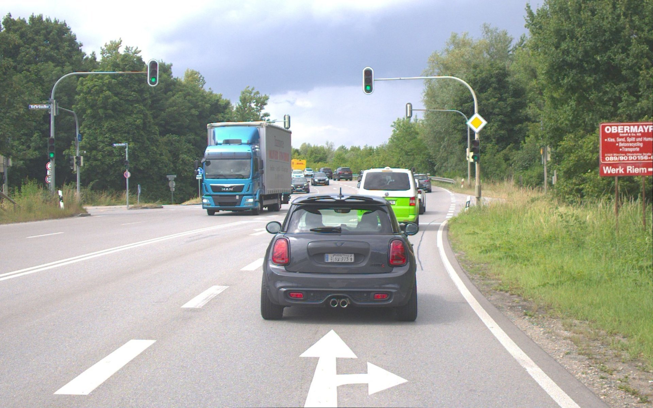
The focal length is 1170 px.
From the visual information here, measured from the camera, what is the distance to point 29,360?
10011 millimetres

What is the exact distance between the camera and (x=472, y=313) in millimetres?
13886

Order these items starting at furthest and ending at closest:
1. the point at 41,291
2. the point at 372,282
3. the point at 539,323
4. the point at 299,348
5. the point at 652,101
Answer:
the point at 652,101 > the point at 41,291 > the point at 539,323 > the point at 372,282 > the point at 299,348

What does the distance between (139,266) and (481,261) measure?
6746 millimetres

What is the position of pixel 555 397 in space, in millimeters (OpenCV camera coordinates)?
(1691, 1438, 8535)

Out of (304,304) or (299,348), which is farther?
(304,304)

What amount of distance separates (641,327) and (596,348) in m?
1.67

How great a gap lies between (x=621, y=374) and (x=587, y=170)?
1319 inches

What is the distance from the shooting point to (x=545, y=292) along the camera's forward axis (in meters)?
16.1

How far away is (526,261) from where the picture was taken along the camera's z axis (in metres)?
20.6

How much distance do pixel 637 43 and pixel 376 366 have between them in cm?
3201

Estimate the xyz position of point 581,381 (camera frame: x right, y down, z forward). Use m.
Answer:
(2.03, 1.43, 9.21)

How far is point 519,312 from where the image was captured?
14373 mm

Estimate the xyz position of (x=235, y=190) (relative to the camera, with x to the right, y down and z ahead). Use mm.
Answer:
(-3786, -414, 49614)

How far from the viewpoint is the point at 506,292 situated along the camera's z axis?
16.8 metres

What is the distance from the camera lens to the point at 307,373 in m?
9.51

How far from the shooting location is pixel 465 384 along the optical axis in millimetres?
9064

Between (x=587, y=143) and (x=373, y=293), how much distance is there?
30.6m

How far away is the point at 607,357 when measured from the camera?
1056 cm

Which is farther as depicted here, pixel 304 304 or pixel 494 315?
pixel 494 315

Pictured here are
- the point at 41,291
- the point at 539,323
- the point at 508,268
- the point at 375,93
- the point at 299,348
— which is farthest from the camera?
the point at 375,93

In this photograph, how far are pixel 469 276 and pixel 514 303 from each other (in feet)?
13.9

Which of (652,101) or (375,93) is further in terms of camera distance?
(375,93)
